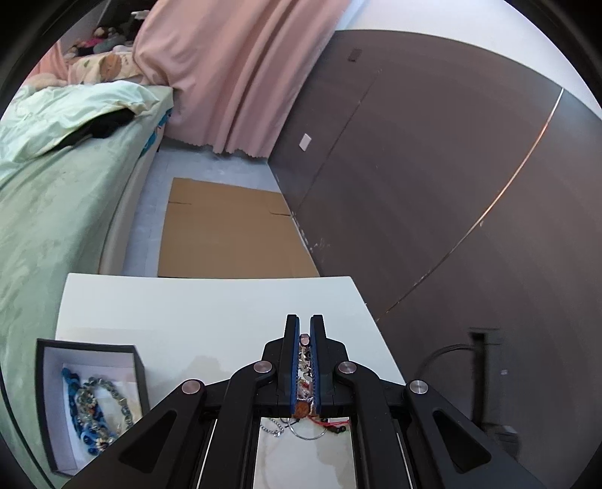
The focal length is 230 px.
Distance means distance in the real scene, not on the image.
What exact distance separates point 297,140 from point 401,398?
57.83 inches

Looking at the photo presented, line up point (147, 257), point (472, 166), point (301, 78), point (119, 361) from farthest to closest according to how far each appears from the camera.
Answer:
1. point (301, 78)
2. point (147, 257)
3. point (472, 166)
4. point (119, 361)

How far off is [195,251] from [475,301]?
0.963 m

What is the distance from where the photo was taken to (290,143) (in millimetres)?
1362

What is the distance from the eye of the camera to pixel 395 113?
695 millimetres

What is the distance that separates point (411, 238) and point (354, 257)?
26.1 centimetres

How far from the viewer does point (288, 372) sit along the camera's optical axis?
72 millimetres

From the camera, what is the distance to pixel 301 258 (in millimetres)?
1092

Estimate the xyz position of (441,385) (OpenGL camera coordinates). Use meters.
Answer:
(0.413, -0.372, -0.530)

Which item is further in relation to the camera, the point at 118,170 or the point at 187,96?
the point at 187,96

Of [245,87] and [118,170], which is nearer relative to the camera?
[118,170]

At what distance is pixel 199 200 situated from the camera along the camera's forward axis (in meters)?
1.061

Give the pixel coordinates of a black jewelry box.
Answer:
(49, 398)

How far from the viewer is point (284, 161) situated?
1.415 meters

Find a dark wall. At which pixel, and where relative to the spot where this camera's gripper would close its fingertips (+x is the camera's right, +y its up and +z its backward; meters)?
(433,188), offset (0.397, 0.257, -0.468)

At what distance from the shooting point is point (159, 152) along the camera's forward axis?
118.3 cm

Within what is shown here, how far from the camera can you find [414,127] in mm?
635

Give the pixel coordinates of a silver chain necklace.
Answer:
(303, 366)

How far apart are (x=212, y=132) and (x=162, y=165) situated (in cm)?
40.6

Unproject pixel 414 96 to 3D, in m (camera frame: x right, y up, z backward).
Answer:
(0.407, 0.601, -0.612)
